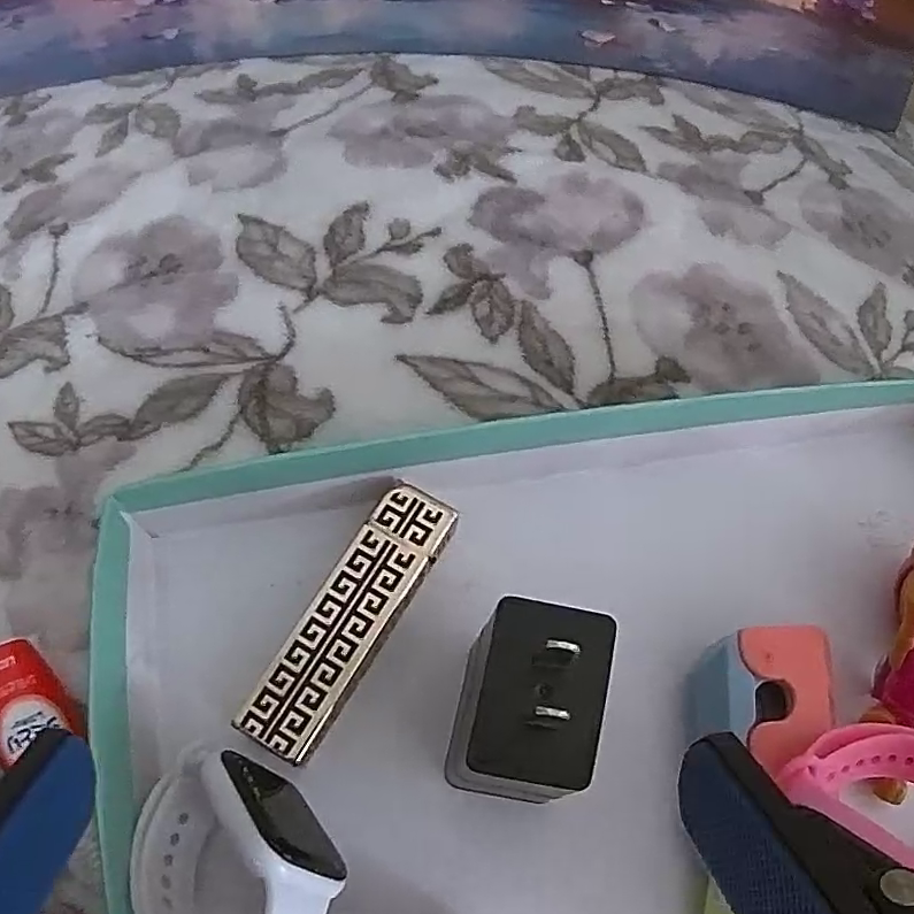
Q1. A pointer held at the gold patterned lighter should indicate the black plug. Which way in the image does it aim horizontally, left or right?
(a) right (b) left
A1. a

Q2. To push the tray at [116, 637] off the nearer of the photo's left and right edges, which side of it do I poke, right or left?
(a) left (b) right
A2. b

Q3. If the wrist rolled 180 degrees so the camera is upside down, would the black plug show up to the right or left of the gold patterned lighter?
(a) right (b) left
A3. b

